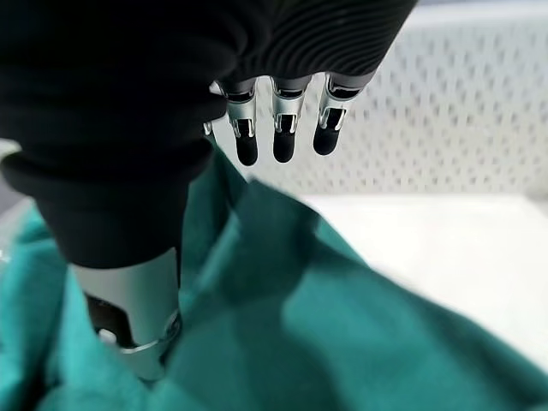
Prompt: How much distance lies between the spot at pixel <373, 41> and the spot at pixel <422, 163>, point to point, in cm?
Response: 29.6 cm

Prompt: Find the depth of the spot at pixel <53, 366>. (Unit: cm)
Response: 10.8 cm

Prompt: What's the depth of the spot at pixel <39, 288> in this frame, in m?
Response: 0.128 m

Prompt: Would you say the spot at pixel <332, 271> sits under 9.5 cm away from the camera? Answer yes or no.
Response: No

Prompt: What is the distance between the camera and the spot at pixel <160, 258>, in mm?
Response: 61 mm

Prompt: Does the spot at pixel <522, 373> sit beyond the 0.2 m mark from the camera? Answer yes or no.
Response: No

